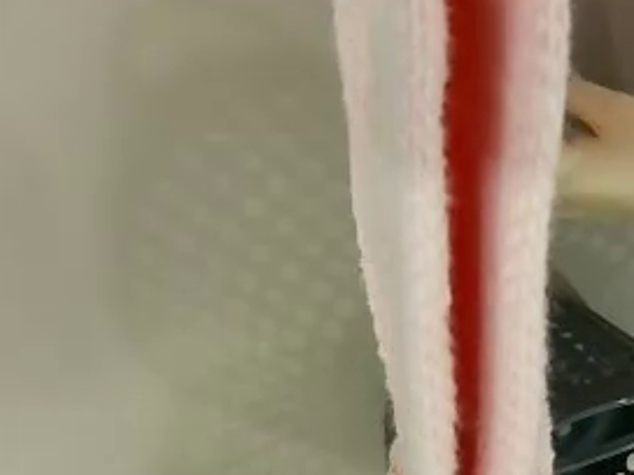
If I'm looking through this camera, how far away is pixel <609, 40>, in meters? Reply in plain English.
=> The z-distance from the camera to pixel <609, 40> is 0.538 meters.
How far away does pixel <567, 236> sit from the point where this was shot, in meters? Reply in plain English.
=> Pixel <567, 236> appears at a camera distance of 0.585 meters.
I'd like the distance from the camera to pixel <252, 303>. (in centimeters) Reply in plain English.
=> Pixel <252, 303> sits 57.7 centimeters from the camera.
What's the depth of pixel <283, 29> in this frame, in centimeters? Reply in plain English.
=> Pixel <283, 29> is at a depth of 51.9 centimeters.
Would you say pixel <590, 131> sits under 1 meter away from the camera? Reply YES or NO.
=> YES.
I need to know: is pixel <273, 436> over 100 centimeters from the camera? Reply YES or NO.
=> NO.
